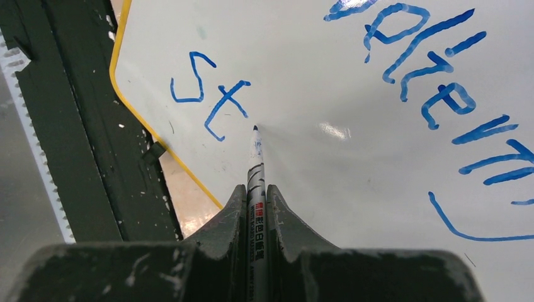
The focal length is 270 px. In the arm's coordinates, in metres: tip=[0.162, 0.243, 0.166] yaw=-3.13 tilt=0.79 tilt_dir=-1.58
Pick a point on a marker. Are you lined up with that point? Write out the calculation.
Marker: at (256, 204)
Spot straight below the gripper: (260, 160)
Offset right in the image ≈ -0.002 m
Offset up in the image ≈ 0.002 m
Image right, in the arm's axes = (cos(yaw), sin(yaw)) = (cos(-3.13), sin(-3.13)) = (-1.000, -0.012)
Image up, in the arm's axes = (-sin(yaw), cos(yaw)) = (0.012, -1.000)
Move = offset right × image right + offset up × image up = -0.002 × (-1.000, -0.012) + 0.002 × (0.012, -1.000) = (0.002, -0.002) m
New position = tip + move = (0.162, 0.243) + (0.002, -0.002) = (0.164, 0.241) m
Distance to move = √(0.002² + (-0.002)²) = 0.003 m
Lined up (within 0.02 m)? 0.003 < 0.02, so yes
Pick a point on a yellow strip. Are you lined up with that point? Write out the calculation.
Yellow strip: at (114, 63)
Spot straight below the gripper: (260, 160)
Offset right in the image ≈ -0.133 m
Offset up in the image ≈ 0.094 m
Image right, in the arm's axes = (cos(yaw), sin(yaw)) = (cos(-3.13), sin(-3.13)) = (-1.000, -0.012)
Image up, in the arm's axes = (-sin(yaw), cos(yaw)) = (0.012, -1.000)
Move = offset right × image right + offset up × image up = -0.133 × (-1.000, -0.012) + 0.094 × (0.012, -1.000) = (0.134, -0.092) m
New position = tip + move = (0.162, 0.243) + (0.134, -0.092) = (0.296, 0.151) m
Distance to move = √(0.134² + (-0.092)²) = 0.163 m
Lined up (within 0.02 m)? 0.163 ≥ 0.02, so no
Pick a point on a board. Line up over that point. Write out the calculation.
Board: at (381, 87)
Spot straight below the gripper: (260, 160)
Offset right in the image ≈ 0.062 m
Offset up in the image ≈ 0.055 m
Image right, in the arm's axes = (cos(yaw), sin(yaw)) = (cos(-3.13), sin(-3.13)) = (-1.000, -0.012)
Image up, in the arm's axes = (-sin(yaw), cos(yaw)) = (0.012, -1.000)
Move = offset right × image right + offset up × image up = 0.062 × (-1.000, -0.012) + 0.055 × (0.012, -1.000) = (-0.061, -0.056) m
New position = tip + move = (0.162, 0.243) + (-0.061, -0.056) = (0.101, 0.187) m
Distance to move = √((-0.061)² + (-0.056)²) = 0.083 m
Already lined up (within 0.02 m)? 0.083 ≥ 0.02, so no
